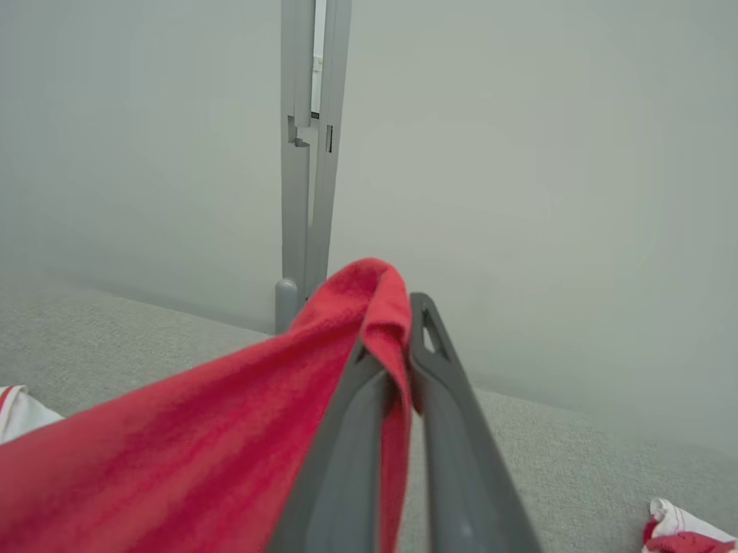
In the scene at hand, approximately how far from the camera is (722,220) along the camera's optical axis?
0.462 m

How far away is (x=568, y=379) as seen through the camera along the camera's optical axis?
63.2cm

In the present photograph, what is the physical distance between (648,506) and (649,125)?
0.405 m

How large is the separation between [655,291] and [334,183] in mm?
492

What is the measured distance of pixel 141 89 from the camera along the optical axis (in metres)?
0.527

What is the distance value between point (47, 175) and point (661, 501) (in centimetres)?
89.6

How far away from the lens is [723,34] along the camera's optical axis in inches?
14.41

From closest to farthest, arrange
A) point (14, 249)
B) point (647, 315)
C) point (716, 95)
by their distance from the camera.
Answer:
point (716, 95)
point (647, 315)
point (14, 249)

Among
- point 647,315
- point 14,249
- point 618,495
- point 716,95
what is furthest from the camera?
point 14,249

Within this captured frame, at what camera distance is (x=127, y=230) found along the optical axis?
65.4cm

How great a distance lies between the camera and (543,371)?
0.635 metres

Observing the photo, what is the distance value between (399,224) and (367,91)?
181 millimetres

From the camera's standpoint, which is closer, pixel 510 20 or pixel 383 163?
pixel 510 20

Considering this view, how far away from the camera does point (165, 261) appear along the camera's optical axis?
67.4cm

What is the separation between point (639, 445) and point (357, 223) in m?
0.423

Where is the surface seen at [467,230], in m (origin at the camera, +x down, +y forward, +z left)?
(-0.066, 0.535, -0.140)

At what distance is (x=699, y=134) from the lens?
41.8 centimetres

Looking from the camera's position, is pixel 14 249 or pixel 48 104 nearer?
pixel 48 104

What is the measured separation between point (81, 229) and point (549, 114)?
764mm

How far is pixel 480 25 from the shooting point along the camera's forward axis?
410mm

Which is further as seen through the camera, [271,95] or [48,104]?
[48,104]

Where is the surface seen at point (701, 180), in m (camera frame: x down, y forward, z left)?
(-0.120, 0.443, -0.416)

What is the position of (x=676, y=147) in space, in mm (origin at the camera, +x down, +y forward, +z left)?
(-157, 429, -371)
